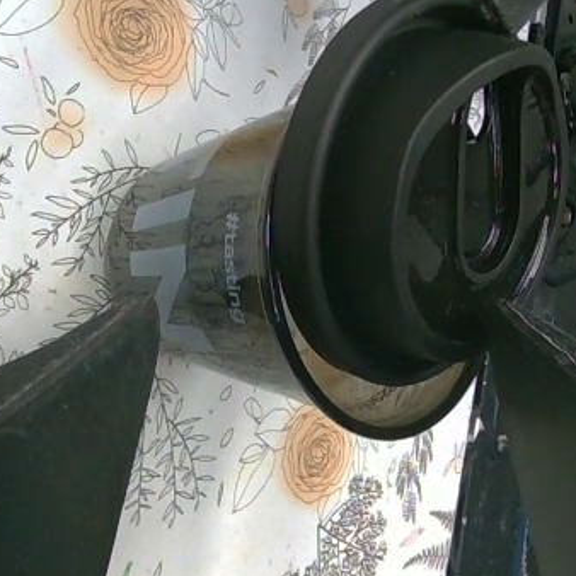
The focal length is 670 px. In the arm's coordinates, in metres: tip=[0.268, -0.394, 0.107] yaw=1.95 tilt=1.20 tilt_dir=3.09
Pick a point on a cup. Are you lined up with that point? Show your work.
Cup: at (198, 270)
Where the gripper would land if lowered vertically: (323, 315)
Error right in the picture ≈ -0.017 m
Error up in the picture ≈ 0.010 m
Picture right, in the arm's axes = (cos(yaw), sin(yaw)) = (cos(1.95), sin(1.95)) = (-0.370, 0.929)
Picture up, in the arm's axes = (-sin(yaw), cos(yaw)) = (-0.929, -0.370)
Move = error right × picture right + error up × picture up = -0.017 × (-0.370, 0.929) + 0.010 × (-0.929, -0.370) = (-0.003, -0.019) m
Target = tip + move = (0.268, -0.394) + (-0.003, -0.019) = (0.265, -0.413) m
Distance to move = √((-0.003)² + (-0.019)²) = 0.019 m
Lined up (within 0.02 m)? 0.019 < 0.02, so yes
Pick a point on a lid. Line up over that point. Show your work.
Lid: at (385, 186)
Where the gripper would land if lowered vertically: (323, 315)
Error right in the picture ≈ -0.021 m (measured parallel to the ground, though from here the point appears right of the landing spot)
Error up in the picture ≈ 0.021 m
Picture right, in the arm's axes = (cos(yaw), sin(yaw)) = (cos(1.95), sin(1.95)) = (-0.370, 0.929)
Picture up, in the arm's axes = (-sin(yaw), cos(yaw)) = (-0.929, -0.370)
Move = error right × picture right + error up × picture up = -0.021 × (-0.370, 0.929) + 0.021 × (-0.929, -0.370) = (-0.012, -0.027) m
Target = tip + move = (0.268, -0.394) + (-0.012, -0.027) = (0.256, -0.421) m
Distance to move = √((-0.012)² + (-0.027)²) = 0.030 m
Lined up already (within 0.02 m)? 0.030 ≥ 0.02, so no
